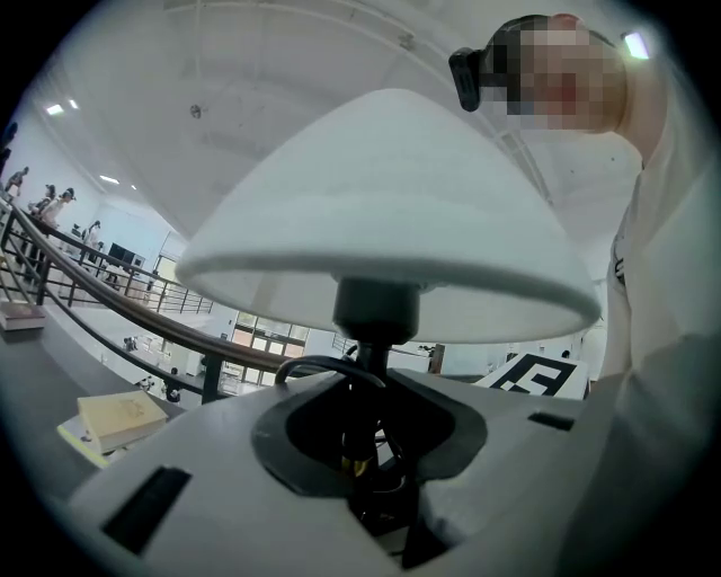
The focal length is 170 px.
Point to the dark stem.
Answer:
(375, 356)

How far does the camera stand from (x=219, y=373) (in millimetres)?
532

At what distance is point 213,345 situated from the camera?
1.727 feet

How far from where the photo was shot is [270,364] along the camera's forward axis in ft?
2.071

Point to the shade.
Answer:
(383,214)

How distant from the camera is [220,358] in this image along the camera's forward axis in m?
0.538
